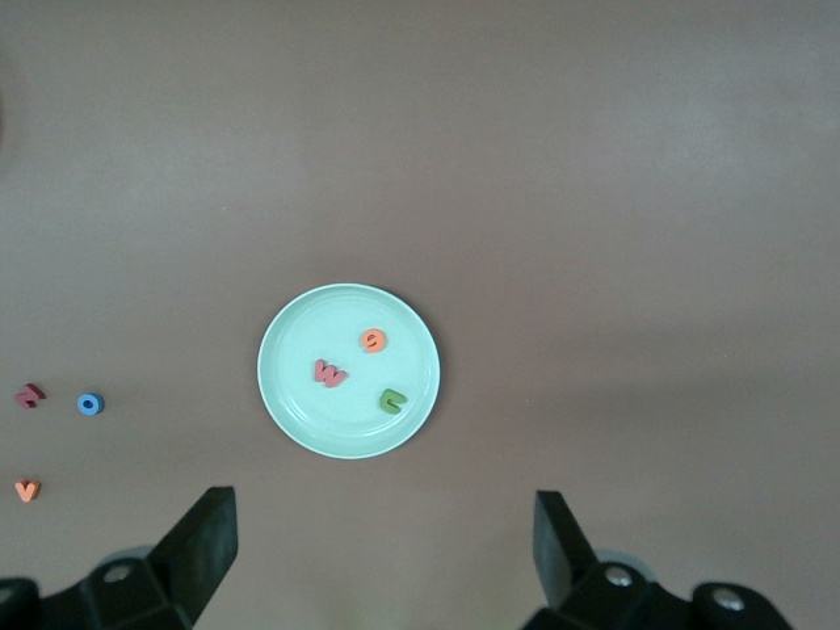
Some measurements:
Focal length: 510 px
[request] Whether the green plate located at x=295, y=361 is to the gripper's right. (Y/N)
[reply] N
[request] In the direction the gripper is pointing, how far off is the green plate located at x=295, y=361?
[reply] 0.408 metres
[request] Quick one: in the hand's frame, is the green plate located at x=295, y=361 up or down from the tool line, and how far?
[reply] 0.038 metres down
